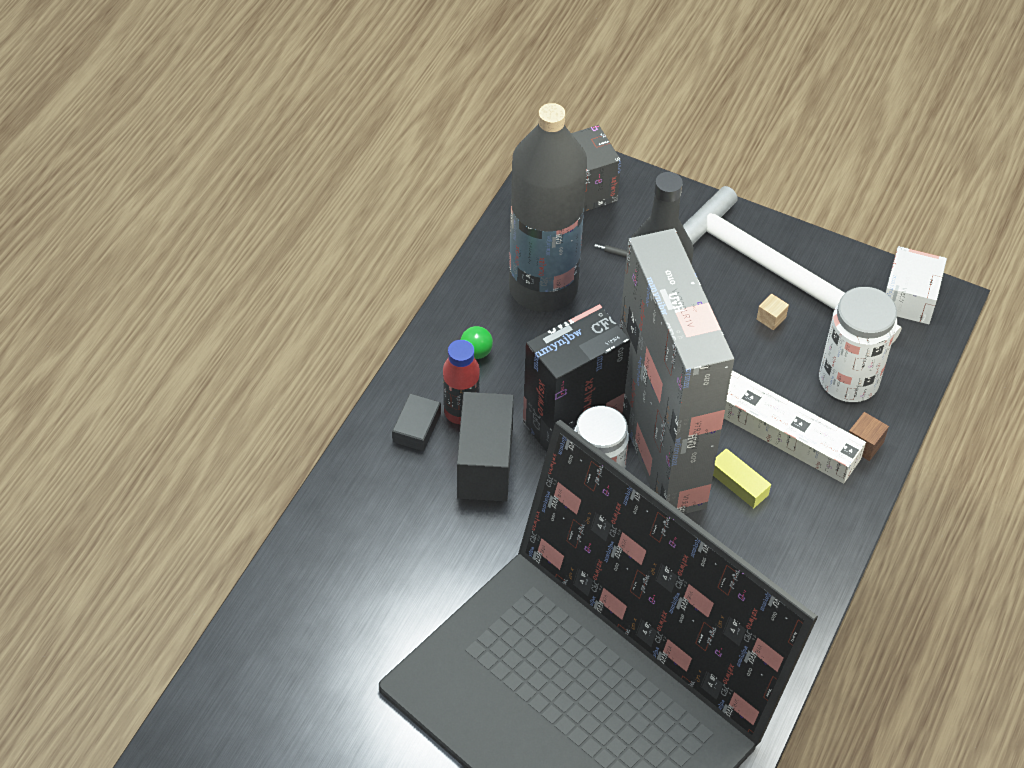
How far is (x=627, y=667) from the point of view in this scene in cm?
213.4

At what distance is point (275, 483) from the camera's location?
310.2 centimetres

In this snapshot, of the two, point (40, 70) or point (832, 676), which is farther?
point (40, 70)

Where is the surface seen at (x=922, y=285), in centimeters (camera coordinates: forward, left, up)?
(241.2, -50.9, 12.2)

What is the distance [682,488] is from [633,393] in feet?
0.424

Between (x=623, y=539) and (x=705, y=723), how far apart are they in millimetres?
219

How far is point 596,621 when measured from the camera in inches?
85.35

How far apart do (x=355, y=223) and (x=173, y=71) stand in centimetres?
51.3

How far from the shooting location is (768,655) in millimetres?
2007

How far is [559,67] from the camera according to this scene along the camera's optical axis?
12.013 ft

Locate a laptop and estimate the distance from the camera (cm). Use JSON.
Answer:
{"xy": [606, 637], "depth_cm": 215.6}

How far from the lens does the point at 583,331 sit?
7.287ft

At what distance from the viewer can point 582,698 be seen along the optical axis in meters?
2.111

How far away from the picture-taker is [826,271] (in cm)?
248.7

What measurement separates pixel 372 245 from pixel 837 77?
37.64 inches

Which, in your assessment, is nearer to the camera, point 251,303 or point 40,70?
point 251,303

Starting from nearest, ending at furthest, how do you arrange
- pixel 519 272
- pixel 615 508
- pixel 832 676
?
1. pixel 615 508
2. pixel 519 272
3. pixel 832 676

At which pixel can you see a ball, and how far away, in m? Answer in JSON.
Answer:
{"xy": [479, 341], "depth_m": 2.365}

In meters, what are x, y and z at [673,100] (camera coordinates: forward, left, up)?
(3.616, -0.300, 0.527)
